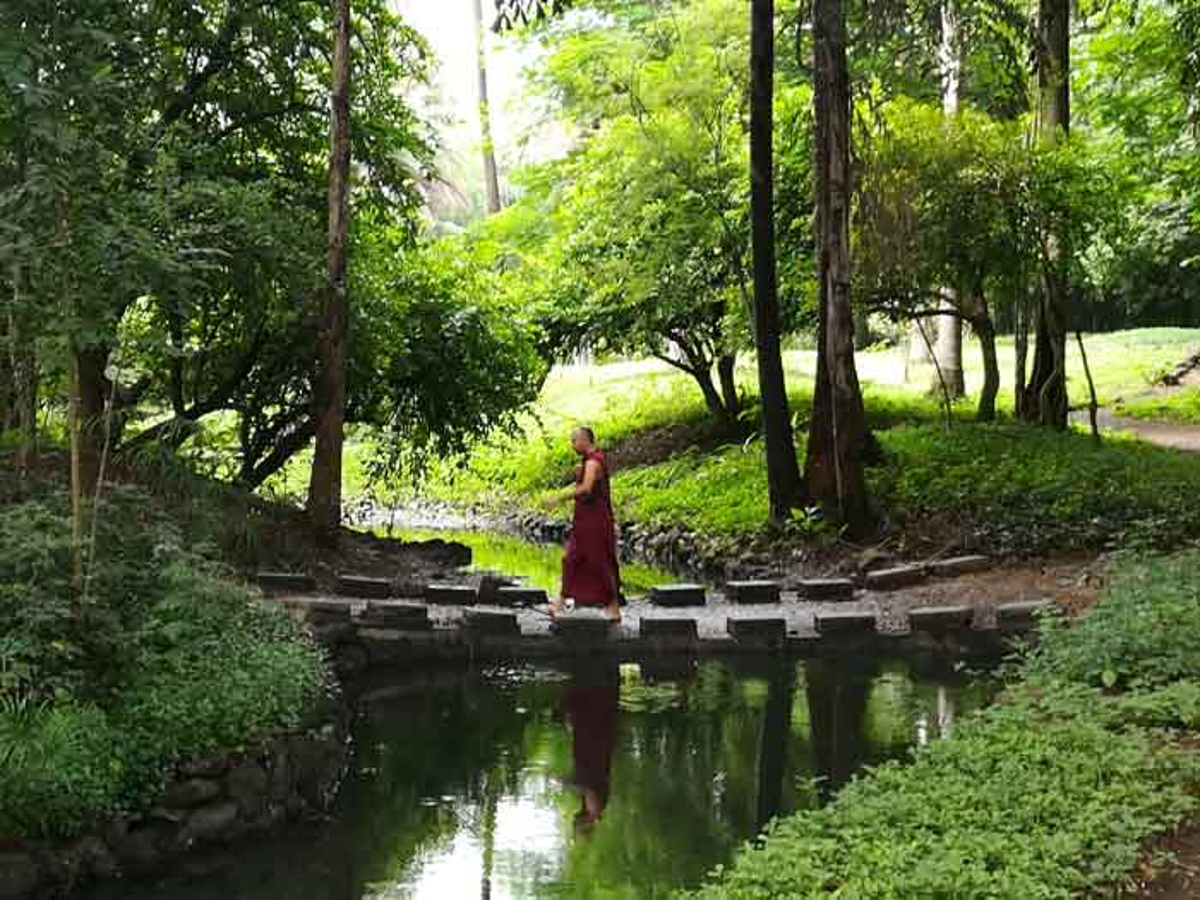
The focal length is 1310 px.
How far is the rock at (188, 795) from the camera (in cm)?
774.6
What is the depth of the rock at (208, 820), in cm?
781.2
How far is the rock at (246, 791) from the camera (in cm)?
805.1
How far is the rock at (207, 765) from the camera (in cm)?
784.4
